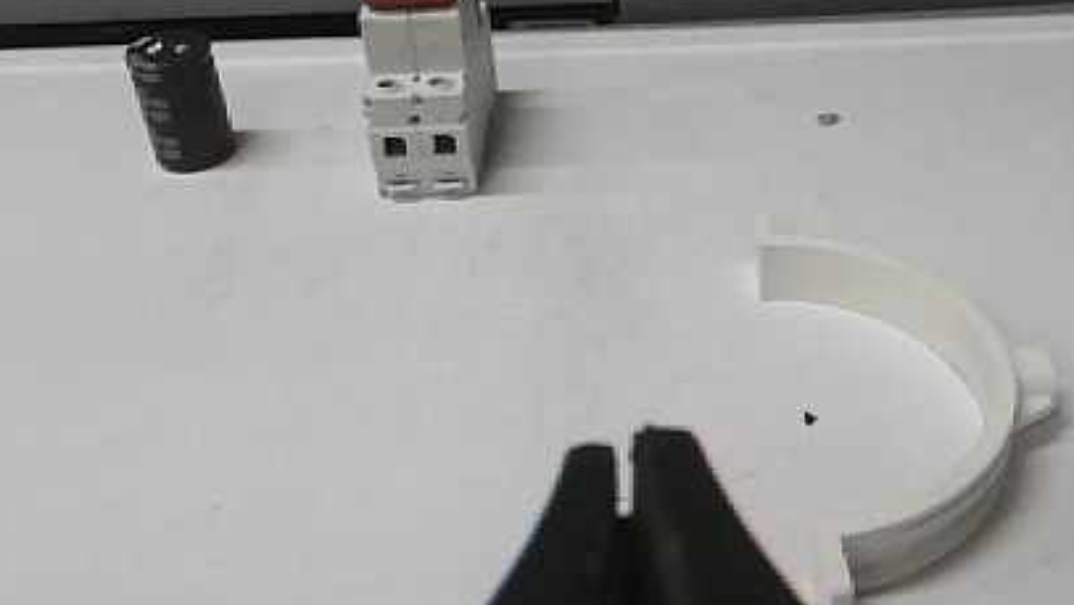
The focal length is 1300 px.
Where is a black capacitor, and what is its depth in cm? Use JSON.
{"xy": [172, 70], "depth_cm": 46.8}
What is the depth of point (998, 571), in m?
0.314
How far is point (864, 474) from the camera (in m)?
0.343
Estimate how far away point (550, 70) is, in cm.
54.6
